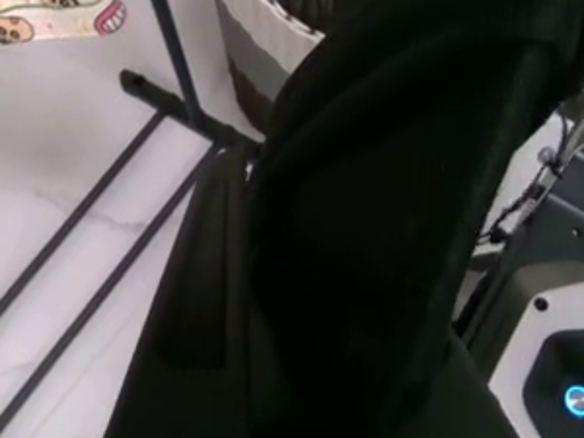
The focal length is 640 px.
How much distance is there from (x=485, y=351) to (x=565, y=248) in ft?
0.274

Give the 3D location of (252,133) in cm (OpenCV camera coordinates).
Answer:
(-7.7, -16.3, 119.5)

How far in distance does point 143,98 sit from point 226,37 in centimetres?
30.9

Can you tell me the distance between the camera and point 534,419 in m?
0.343

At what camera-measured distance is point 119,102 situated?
49.31 inches

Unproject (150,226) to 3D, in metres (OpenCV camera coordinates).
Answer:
(-0.261, 0.015, 1.141)

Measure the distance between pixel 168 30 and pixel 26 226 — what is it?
18.96 inches

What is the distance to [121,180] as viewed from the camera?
118.6 cm

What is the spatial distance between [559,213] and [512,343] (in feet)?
0.308

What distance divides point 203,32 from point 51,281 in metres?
0.610

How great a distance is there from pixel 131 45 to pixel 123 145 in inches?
9.56

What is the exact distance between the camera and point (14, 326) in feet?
3.518

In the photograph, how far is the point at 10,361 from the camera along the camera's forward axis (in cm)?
104.8

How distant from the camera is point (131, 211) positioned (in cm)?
116.0

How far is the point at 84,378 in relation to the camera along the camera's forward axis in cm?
103.6

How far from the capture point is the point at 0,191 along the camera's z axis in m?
1.180

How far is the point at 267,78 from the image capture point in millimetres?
955

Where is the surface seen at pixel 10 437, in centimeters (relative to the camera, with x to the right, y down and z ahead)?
(-46.2, 36.0, 99.8)
